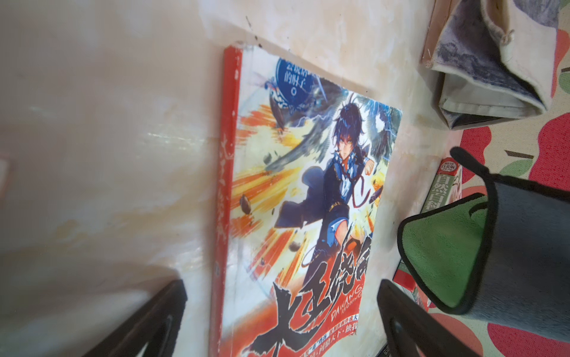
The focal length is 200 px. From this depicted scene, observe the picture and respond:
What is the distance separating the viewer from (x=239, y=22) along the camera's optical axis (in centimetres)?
9.3

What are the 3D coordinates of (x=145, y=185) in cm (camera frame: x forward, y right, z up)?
(8.1, -5.5, -0.4)

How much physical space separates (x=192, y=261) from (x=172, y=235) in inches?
0.70

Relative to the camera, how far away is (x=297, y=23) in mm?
114

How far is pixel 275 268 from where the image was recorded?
0.12 metres

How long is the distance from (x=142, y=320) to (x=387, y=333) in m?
0.10

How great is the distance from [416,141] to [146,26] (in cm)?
31.8

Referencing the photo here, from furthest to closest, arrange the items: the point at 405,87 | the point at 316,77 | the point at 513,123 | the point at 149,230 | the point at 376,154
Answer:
the point at 513,123 > the point at 405,87 > the point at 376,154 > the point at 316,77 > the point at 149,230

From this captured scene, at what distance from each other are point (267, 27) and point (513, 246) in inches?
10.11

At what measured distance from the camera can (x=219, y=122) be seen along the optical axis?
3.77 inches

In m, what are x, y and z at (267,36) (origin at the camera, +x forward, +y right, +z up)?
(0.104, -0.007, 0.068)

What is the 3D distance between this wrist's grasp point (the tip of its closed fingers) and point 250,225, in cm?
3.1

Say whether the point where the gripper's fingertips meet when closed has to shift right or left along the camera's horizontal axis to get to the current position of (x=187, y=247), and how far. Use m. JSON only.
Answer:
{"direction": "left", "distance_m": 0.045}

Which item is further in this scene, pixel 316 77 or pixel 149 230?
pixel 316 77

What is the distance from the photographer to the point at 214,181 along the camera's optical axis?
9.9 centimetres

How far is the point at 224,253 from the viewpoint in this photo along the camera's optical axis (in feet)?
0.31

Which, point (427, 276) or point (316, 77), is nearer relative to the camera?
point (316, 77)

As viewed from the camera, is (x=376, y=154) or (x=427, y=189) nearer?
(x=376, y=154)

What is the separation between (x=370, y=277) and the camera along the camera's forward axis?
25.8 cm

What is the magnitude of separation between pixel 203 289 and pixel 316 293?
83 millimetres

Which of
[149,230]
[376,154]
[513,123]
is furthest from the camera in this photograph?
[513,123]

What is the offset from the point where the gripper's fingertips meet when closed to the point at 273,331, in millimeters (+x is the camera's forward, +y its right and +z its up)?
(29, -5, -41)

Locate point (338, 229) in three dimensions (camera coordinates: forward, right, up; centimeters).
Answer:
(14.9, 4.2, -3.8)

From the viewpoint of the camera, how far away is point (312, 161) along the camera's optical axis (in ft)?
0.39

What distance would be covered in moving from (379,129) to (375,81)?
0.166ft

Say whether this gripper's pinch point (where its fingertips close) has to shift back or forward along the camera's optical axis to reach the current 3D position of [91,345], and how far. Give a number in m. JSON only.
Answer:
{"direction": "back", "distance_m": 0.017}

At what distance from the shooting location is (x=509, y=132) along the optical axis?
46.9cm
